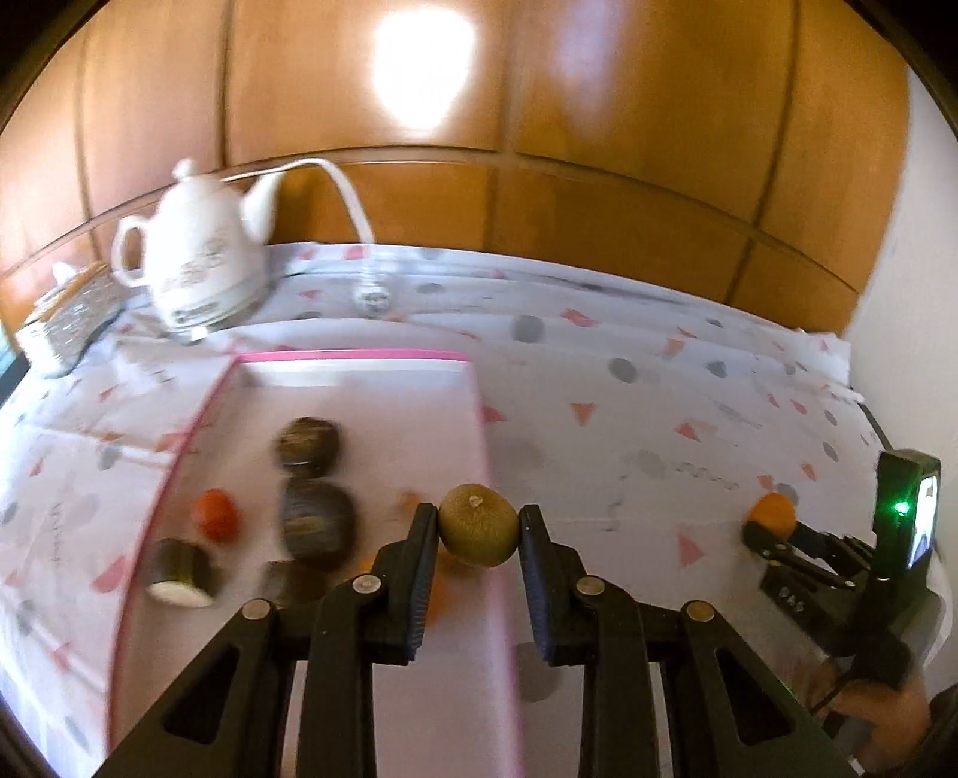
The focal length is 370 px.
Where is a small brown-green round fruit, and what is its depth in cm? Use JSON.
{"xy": [478, 524], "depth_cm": 10.8}
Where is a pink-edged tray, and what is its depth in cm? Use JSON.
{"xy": [354, 355], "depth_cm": 25.5}
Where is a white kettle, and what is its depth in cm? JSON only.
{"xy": [198, 264], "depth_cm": 26.1}
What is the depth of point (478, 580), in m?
0.171
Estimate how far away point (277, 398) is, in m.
0.247
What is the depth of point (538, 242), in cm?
43.1
